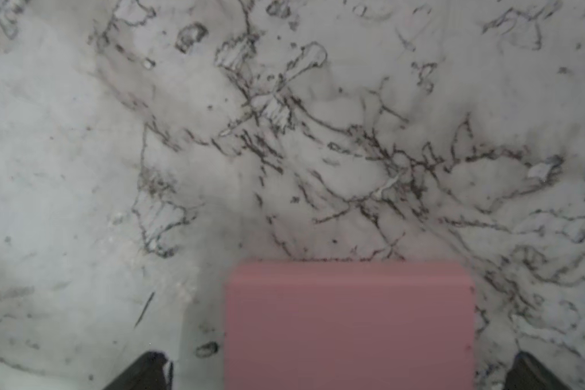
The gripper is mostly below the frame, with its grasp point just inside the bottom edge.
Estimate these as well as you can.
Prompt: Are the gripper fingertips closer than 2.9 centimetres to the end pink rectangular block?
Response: yes

